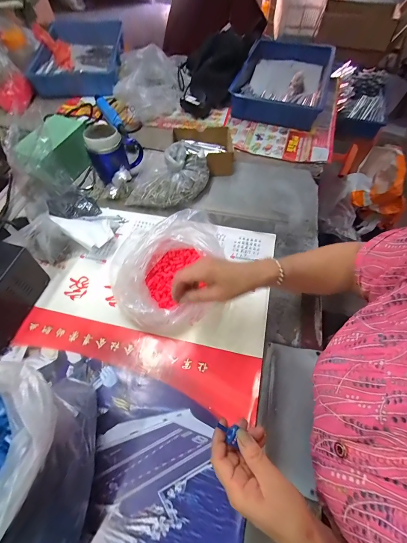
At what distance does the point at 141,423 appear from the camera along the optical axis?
1.292ft

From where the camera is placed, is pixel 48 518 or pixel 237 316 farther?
pixel 237 316

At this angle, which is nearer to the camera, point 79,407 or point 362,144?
point 79,407

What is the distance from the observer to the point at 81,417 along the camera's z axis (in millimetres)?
334

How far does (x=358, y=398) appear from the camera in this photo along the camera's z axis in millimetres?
263

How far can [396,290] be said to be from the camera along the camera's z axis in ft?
0.83

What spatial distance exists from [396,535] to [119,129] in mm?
939

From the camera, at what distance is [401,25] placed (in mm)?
1435

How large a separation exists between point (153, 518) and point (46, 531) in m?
0.14

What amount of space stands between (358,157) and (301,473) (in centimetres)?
132.8

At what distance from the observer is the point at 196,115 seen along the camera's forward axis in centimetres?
81.6

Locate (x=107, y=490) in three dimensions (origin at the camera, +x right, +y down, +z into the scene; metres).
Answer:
(-0.136, 0.311, 0.353)

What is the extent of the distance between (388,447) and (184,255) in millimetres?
401

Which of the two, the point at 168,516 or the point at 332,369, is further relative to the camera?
the point at 168,516

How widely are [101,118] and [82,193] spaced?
35.6 cm

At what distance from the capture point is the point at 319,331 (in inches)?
17.73

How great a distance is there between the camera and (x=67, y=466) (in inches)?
11.07

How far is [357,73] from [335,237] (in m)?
0.67

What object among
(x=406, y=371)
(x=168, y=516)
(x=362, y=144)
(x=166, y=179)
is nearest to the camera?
(x=406, y=371)

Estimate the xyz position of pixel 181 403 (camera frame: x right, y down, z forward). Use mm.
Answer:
(-36, 216, 406)

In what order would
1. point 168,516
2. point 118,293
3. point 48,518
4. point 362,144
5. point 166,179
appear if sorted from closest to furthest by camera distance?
point 48,518, point 168,516, point 118,293, point 166,179, point 362,144

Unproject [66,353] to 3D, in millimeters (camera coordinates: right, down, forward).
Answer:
(-247, 148, 447)

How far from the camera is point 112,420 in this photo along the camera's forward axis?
397 millimetres
